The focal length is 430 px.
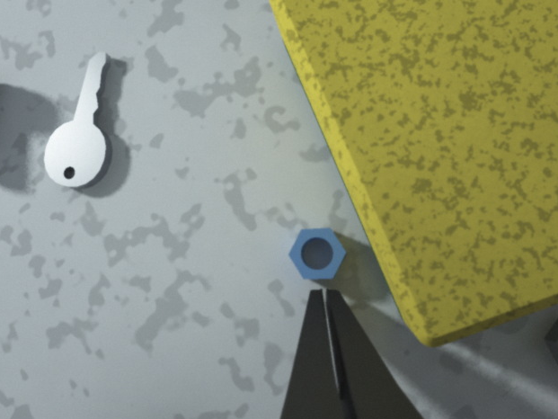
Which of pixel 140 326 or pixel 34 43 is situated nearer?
pixel 140 326

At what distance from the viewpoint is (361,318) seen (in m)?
0.11

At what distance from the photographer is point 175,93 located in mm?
131

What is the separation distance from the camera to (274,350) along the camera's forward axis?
0.12 meters

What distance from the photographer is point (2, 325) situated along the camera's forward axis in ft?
0.43

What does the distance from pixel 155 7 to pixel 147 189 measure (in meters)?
0.06

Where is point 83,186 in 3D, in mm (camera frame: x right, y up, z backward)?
(-59, 7, -130)

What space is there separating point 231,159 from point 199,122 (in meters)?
0.02

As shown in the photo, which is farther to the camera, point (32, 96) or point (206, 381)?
point (32, 96)

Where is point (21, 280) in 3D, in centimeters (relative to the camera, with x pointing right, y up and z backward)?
(-8.0, -2.2, -13.2)

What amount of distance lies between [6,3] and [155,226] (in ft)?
0.32

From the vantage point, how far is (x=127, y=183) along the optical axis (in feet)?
0.43

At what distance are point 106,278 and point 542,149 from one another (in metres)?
0.11

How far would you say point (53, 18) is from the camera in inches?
5.64

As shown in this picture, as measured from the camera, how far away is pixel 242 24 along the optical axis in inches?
5.11

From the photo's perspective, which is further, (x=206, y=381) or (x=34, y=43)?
(x=34, y=43)

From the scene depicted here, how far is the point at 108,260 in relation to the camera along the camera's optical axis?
12.8cm
